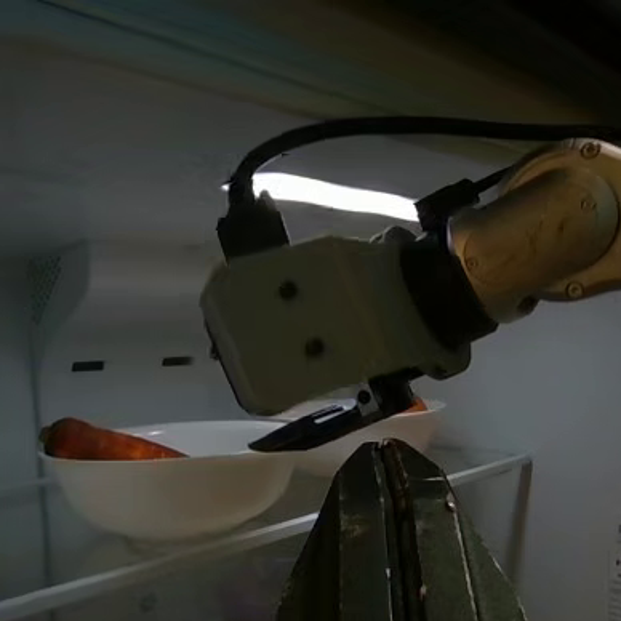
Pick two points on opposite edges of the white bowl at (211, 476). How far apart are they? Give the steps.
Actual size ≈ 12.4 cm
Endpoints: (64, 495), (293, 466)
Size in the image = √((293 - 64)² + (495 - 466)²) = 231 px
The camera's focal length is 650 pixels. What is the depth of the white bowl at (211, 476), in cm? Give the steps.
Distance = focal length · actual size / size in the image = 650 · 12.4 / 231 = 34.9 cm
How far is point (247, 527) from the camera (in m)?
0.363
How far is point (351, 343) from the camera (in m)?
0.216
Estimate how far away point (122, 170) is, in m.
0.289
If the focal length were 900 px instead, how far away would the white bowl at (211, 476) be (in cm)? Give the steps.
Distance = focal length · actual size / size in the image = 900 · 12.4 / 231 = 48.3 cm
